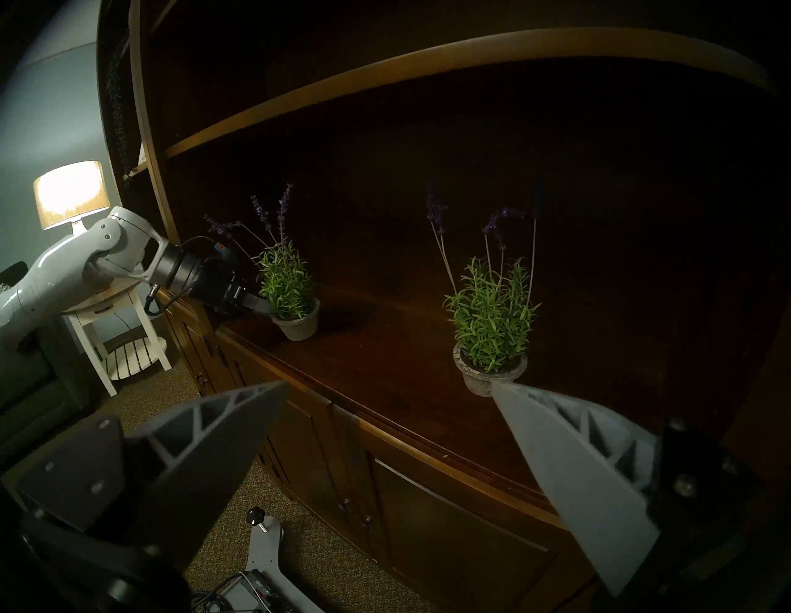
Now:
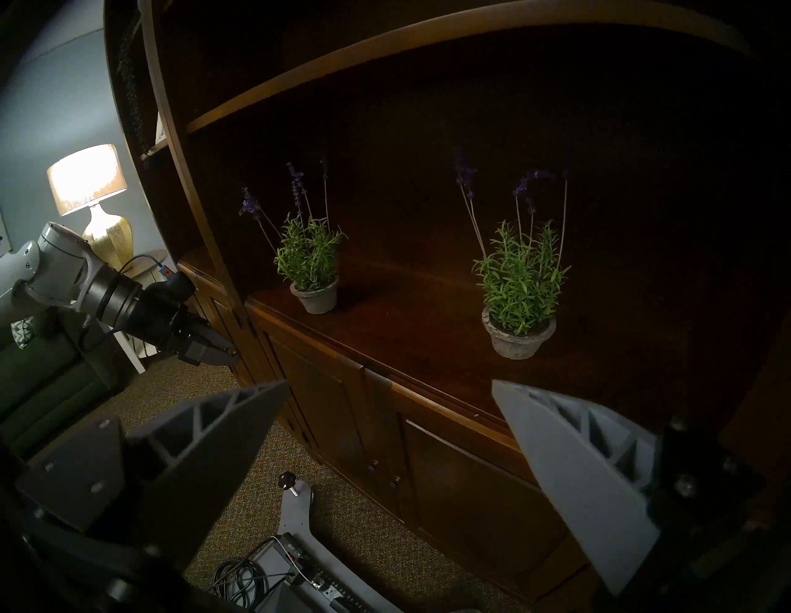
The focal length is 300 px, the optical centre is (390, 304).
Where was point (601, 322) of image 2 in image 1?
[574, 357]
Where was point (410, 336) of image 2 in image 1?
[382, 370]
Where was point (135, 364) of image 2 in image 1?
[107, 386]
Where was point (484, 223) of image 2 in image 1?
[458, 258]
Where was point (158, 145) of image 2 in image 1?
[140, 166]
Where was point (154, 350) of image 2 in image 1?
[126, 372]
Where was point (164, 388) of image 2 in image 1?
[134, 413]
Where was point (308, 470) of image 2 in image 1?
[279, 506]
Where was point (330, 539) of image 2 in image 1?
[300, 577]
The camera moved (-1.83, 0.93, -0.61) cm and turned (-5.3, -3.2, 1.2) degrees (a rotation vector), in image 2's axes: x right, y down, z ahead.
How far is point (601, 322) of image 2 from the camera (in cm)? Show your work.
In image 1: (574, 357)
Lens distortion: too large to triangulate
Estimated depth ≈ 47.4 cm
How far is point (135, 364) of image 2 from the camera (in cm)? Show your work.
In image 1: (107, 386)
Lens distortion: too large to triangulate
Estimated depth ≈ 170.4 cm
